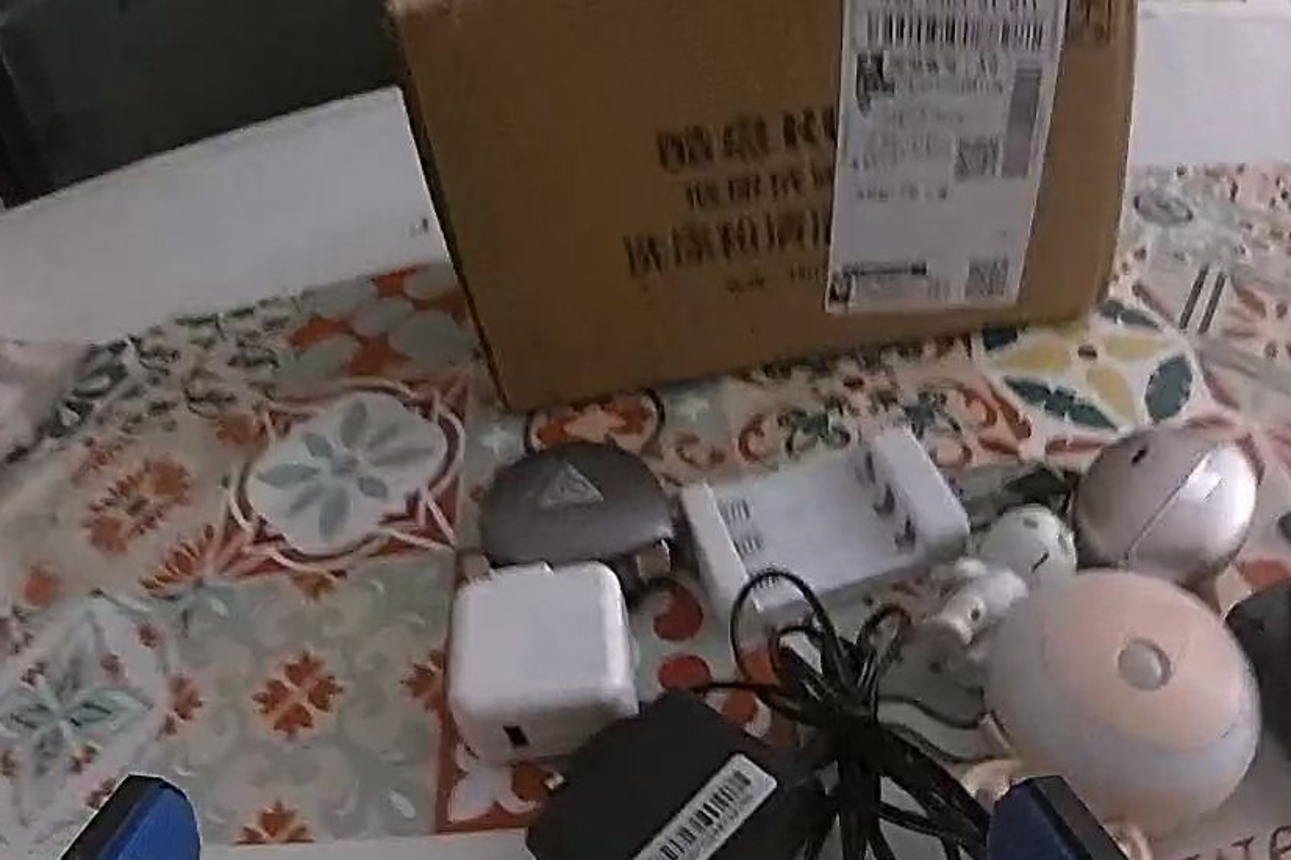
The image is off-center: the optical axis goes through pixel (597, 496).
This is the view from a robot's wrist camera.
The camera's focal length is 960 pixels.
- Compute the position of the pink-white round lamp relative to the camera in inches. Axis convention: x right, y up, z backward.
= (4.7, -1.5, -7.4)
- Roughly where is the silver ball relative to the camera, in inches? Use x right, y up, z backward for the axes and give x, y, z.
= (6.3, 0.2, -9.2)
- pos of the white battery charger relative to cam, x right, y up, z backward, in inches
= (2.7, -0.2, -10.9)
